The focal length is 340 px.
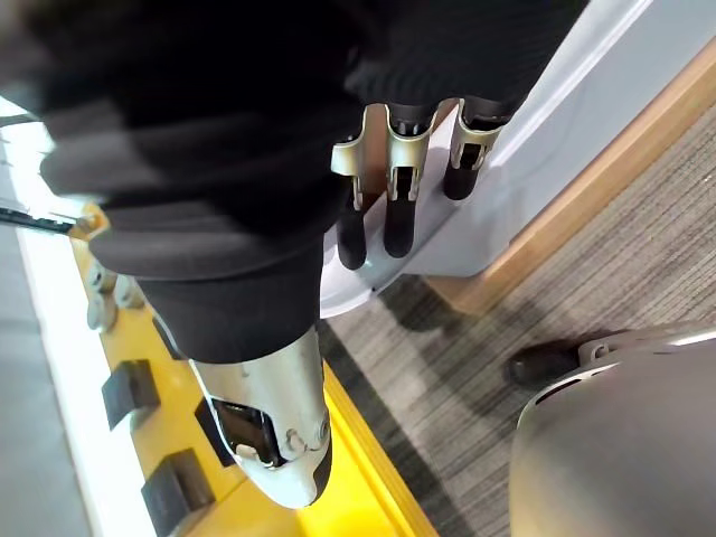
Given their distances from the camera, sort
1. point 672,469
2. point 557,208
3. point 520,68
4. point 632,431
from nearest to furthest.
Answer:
point 520,68 → point 672,469 → point 632,431 → point 557,208

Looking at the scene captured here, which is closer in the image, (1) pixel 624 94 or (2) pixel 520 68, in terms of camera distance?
(2) pixel 520 68

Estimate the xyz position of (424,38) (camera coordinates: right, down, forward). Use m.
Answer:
(0.010, -0.034, 0.048)

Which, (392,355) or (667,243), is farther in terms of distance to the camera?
(392,355)

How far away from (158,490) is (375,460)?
363 mm

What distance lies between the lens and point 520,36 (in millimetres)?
51

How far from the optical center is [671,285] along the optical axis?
46.2 cm

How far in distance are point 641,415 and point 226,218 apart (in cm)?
16.1

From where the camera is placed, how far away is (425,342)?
622mm

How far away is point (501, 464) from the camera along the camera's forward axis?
0.537 m

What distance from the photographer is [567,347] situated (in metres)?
0.512

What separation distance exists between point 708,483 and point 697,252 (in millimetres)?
524

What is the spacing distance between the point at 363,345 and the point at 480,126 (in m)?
0.603

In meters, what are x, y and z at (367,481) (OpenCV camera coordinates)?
(0.022, 0.255, 0.434)

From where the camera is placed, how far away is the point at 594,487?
4.41 inches

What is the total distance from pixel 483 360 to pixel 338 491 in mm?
304

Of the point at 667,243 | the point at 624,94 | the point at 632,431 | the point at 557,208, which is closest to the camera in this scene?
the point at 632,431

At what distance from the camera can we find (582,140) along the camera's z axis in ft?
0.961

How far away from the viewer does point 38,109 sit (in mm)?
40

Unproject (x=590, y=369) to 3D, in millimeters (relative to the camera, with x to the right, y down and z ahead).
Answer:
(134, 49, 190)

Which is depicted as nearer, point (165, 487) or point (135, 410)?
point (165, 487)

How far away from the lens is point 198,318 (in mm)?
57

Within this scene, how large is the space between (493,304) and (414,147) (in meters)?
0.493
